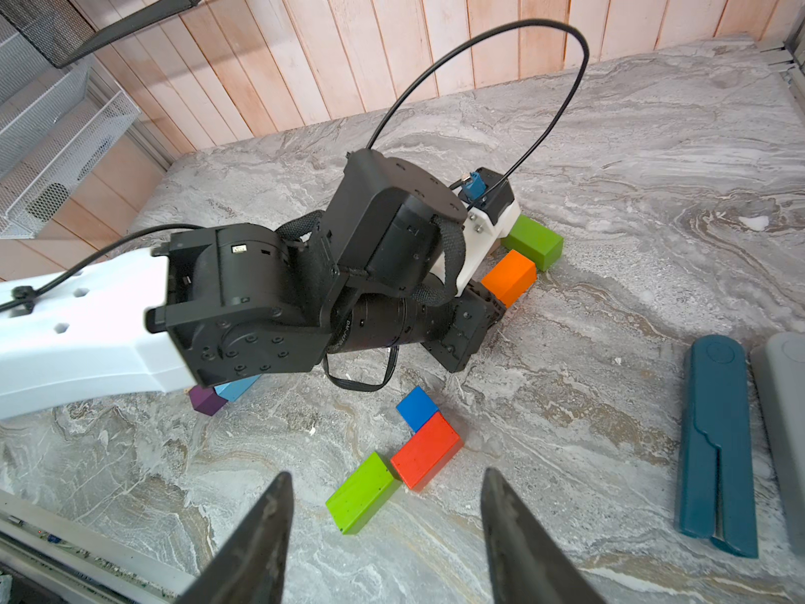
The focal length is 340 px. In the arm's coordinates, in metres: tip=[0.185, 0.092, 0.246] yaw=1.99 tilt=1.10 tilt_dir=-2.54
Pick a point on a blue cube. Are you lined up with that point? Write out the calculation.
Blue cube: pixel (417, 407)
Spot straight below the gripper: (486, 529)
Offset right in the picture ≈ -0.047 m
Offset up in the picture ≈ 0.089 m
Picture right, in the arm's axes = (cos(yaw), sin(yaw)) = (cos(1.99), sin(1.99)) = (-0.407, 0.913)
Picture up, in the arm's axes = (-sin(yaw), cos(yaw)) = (-0.913, -0.407)
Move = offset right · picture right + offset up · picture up = -0.047 · (-0.407, 0.913) + 0.089 · (-0.913, -0.407) = (-0.062, -0.079) m
New position = tip + move = (0.185, 0.092) + (-0.062, -0.079) = (0.123, 0.013) m
Length of the move = √((-0.062)² + (-0.079)²) = 0.100 m
Lined up (within 0.02 m)? 0.100 ≥ 0.02, so no
